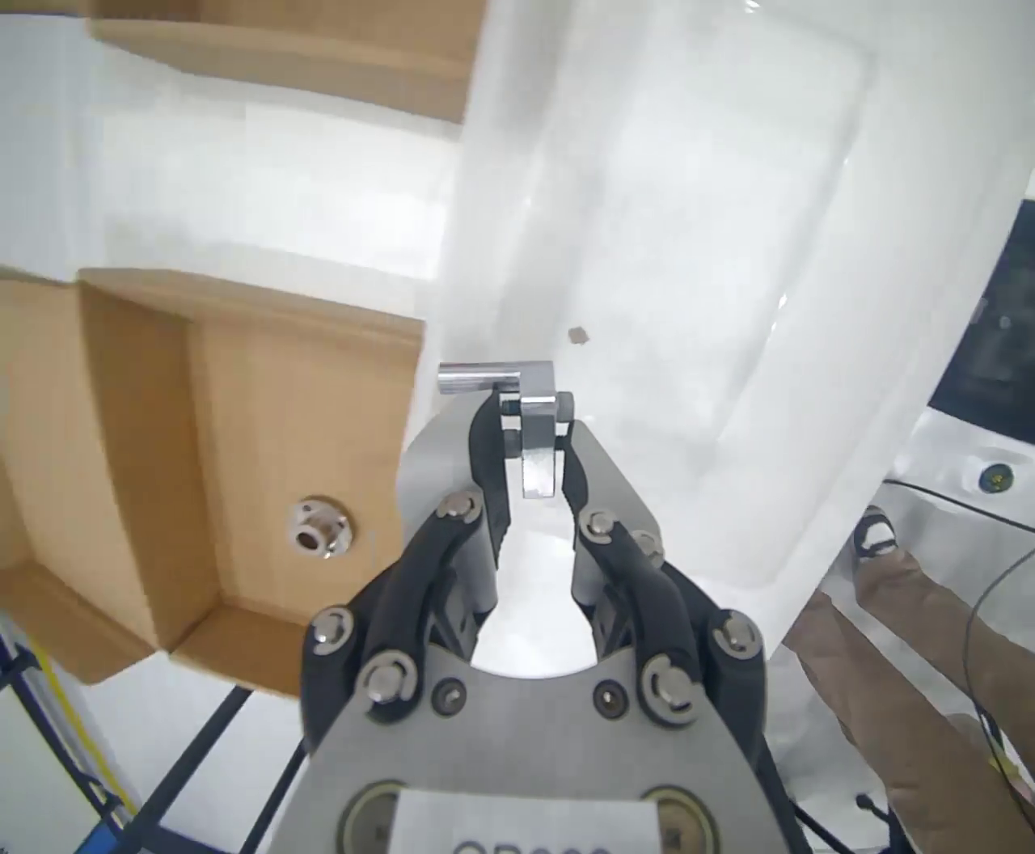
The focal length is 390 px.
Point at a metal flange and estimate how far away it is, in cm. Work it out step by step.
Location: (320, 526)
Opposite edges: (292, 521), (354, 533)
Size in pixels = √((354 − 292)² + (533 − 521)²) = 63 px
True size ≈ 5.3 cm
Distance from the camera = focal length × true size ÷ size in pixels = 390 × 5.3 ÷ 63 = 32.8 cm
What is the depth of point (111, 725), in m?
1.584
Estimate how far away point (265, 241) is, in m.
0.240
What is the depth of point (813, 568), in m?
0.287
